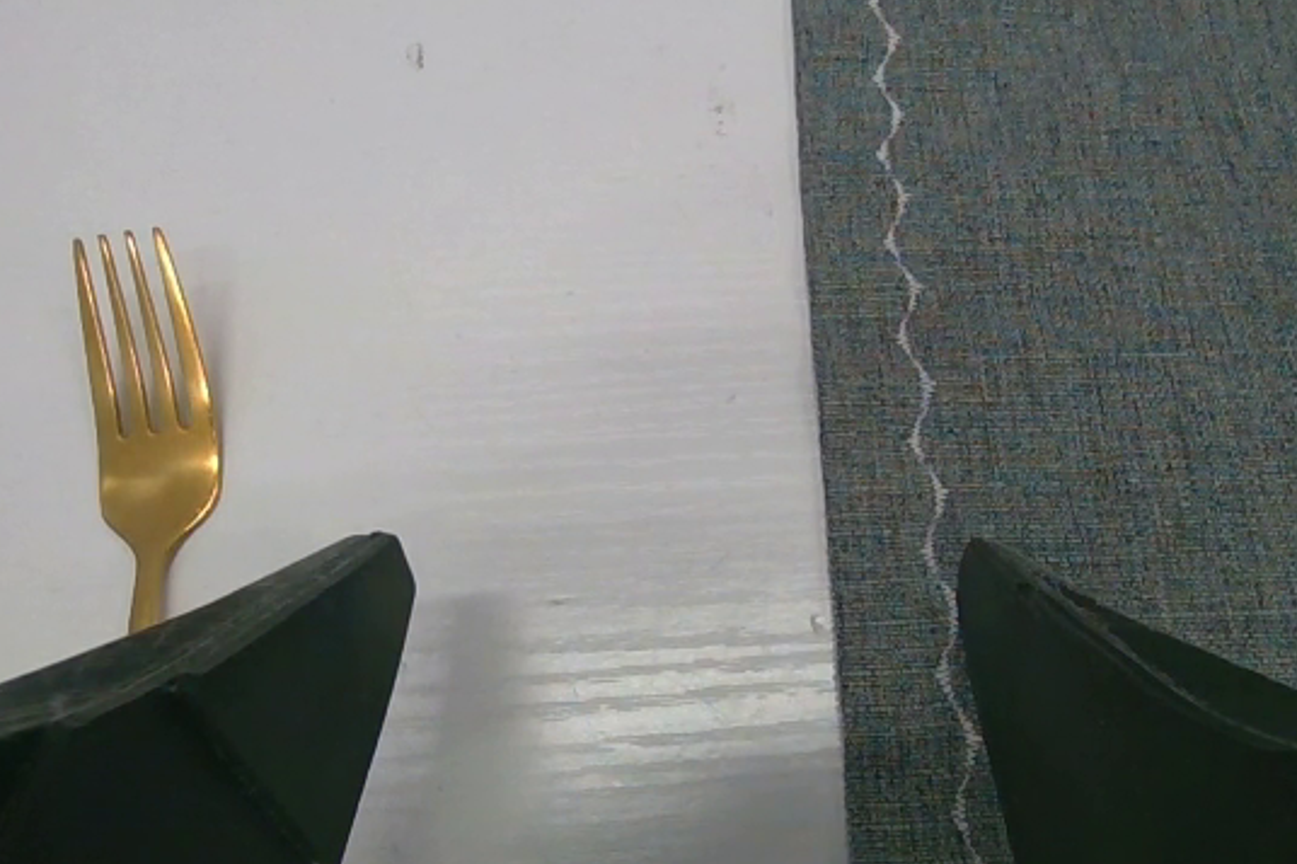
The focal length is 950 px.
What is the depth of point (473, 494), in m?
0.187
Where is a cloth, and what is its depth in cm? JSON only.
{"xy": [1136, 112], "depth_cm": 21.2}
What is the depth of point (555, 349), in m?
0.197
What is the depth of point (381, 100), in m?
0.220
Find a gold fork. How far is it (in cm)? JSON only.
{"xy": [160, 458], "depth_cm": 18.7}
